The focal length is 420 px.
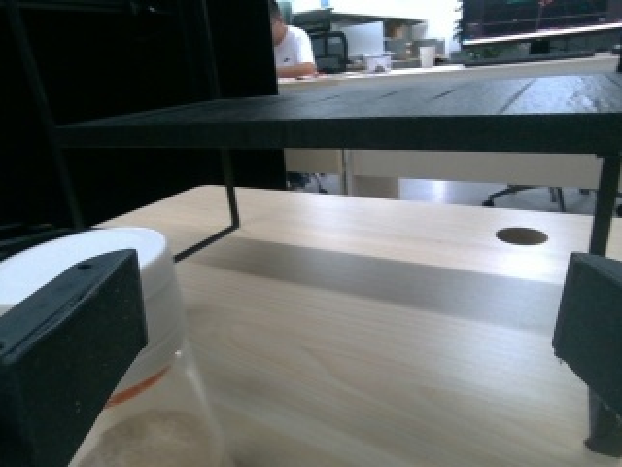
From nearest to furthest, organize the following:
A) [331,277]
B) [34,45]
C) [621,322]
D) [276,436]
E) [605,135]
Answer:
[621,322] < [605,135] < [276,436] < [331,277] < [34,45]

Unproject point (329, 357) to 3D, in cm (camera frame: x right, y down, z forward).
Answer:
(1.8, 11.8, 40.4)

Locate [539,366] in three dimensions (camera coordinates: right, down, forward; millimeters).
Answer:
(198, 115, 365)

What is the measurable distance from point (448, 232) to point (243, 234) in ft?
1.106

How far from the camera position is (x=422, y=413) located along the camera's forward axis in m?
0.329

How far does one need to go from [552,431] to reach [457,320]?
151 millimetres

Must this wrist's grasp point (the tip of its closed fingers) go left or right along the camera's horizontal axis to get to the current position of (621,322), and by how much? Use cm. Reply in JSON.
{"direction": "right", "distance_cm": 4.8}

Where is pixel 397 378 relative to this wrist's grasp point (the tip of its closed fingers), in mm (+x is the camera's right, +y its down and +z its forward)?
(67, 120, 257)

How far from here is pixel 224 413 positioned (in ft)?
1.143

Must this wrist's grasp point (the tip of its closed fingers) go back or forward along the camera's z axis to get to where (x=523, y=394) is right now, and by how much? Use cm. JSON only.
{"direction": "forward", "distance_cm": 22.5}

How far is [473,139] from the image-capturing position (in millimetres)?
238

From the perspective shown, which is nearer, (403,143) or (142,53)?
(403,143)

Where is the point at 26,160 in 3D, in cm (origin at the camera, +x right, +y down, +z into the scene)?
(-79.9, -20.5, 117.4)

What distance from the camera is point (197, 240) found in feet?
2.364

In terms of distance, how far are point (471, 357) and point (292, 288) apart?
23.1cm

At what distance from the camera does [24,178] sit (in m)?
1.176

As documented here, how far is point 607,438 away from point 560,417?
3.7 centimetres

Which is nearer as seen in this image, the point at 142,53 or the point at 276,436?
the point at 276,436

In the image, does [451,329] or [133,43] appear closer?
[451,329]

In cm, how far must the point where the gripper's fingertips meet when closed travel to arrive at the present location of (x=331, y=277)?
44.7

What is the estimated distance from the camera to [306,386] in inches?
14.53

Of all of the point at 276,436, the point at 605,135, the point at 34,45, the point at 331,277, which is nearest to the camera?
the point at 605,135

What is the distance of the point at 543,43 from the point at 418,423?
1.770 meters

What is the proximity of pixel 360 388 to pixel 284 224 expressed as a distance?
437mm

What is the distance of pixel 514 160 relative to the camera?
1.538m

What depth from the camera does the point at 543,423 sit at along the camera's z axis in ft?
1.014

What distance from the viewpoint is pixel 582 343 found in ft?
0.279
